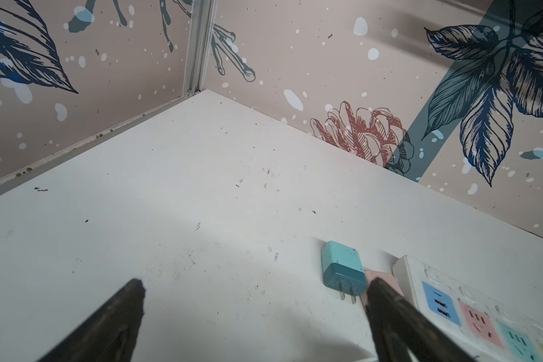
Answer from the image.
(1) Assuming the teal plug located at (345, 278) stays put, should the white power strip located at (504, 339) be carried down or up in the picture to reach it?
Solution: Up.
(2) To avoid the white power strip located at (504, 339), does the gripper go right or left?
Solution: Left.
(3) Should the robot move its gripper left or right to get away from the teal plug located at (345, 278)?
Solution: Left.
